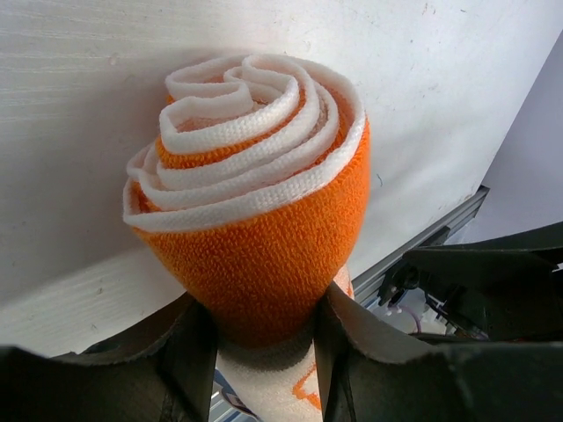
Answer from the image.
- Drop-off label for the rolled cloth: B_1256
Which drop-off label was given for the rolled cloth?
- The drop-off label for the rolled cloth is B_1256.
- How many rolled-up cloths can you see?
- Just one.
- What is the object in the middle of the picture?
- It is a rolled-up orange and white cloth that looks like a towel.
- What distance separates pixel x=292, y=23 from the camera, in cm? Round it. Say it as you would aloud.
- fifteen centimetres
- How far into the scene is pixel x=147, y=98, counting from the camera, in cm? Round it. Say it as you would aloud.
- thirteen centimetres
- Estimate how far from the lens pixel x=537, y=61 is. Measure in cm. Round it. Say it as you would aloud.
- fifty centimetres
- How far is the roll @ x=255, y=193 from where the picture was taken, in cm? Round it. Say it as you would aloud.
- eight centimetres
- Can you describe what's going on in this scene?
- A black gripper is at a rolled orange and white cloth, with its fingers at the bottom of the view. Behind the cloth is a pale, whitish surface with a grey edge. A dark piece of equipment sticks in from the right side.
